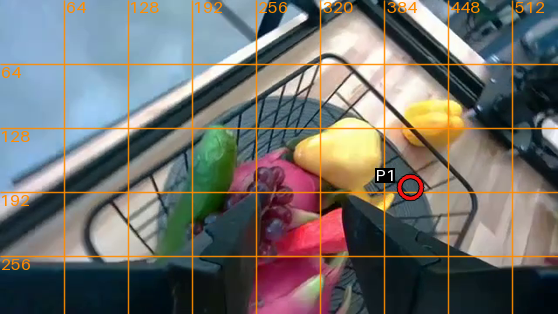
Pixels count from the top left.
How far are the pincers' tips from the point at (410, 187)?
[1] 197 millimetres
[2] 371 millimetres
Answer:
2
